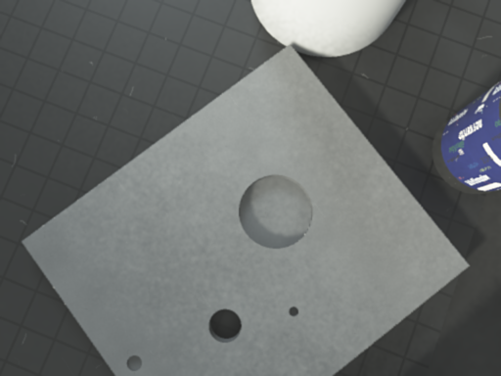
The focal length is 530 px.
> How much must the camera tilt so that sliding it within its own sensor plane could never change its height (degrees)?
About 8 deg.
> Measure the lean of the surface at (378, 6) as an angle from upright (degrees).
About 1 deg.
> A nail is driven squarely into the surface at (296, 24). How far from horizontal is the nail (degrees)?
About 1 deg.
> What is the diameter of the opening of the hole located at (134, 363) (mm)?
About 8 millimetres.
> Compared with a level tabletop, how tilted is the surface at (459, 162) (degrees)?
About 90 deg.
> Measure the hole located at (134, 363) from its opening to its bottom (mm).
About 3 millimetres.
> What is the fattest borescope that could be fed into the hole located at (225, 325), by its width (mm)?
About 17 millimetres.
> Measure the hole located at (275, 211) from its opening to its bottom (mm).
About 7 millimetres.
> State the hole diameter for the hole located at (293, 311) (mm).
About 5 millimetres.
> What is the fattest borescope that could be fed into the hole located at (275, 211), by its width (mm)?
About 40 millimetres.
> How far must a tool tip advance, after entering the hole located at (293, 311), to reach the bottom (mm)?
About 4 millimetres.
